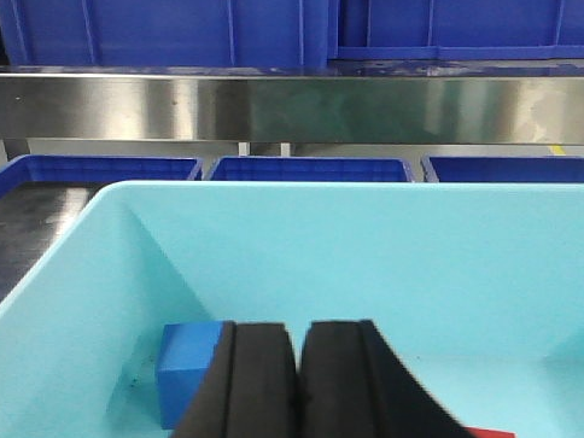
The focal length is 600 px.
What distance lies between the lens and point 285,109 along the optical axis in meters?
0.52

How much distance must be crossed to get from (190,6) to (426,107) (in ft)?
0.79

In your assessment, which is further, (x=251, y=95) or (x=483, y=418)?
(x=251, y=95)

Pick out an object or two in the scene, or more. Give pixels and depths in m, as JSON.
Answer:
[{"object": "cyan tub", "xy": [30, 327], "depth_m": 0.221}, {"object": "blue cube", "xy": [187, 371], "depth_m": 0.270}]

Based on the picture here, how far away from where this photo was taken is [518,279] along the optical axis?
30.6 centimetres

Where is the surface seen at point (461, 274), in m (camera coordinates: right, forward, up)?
(0.087, 0.307, -0.029)

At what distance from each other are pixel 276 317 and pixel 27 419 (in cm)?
14.0

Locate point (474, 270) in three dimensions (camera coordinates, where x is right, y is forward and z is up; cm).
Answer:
(9.4, 30.5, -2.7)

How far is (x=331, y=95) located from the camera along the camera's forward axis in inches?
20.04

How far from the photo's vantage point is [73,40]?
57.3 centimetres

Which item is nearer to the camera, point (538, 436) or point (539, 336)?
point (538, 436)

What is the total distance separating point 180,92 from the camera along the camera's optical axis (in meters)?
0.52

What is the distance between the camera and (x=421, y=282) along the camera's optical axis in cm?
31.0

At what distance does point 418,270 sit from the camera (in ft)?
1.01

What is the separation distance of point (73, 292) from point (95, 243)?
1.22 inches

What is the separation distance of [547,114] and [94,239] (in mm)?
396

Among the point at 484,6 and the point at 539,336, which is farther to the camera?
the point at 484,6

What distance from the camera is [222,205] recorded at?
0.30 m
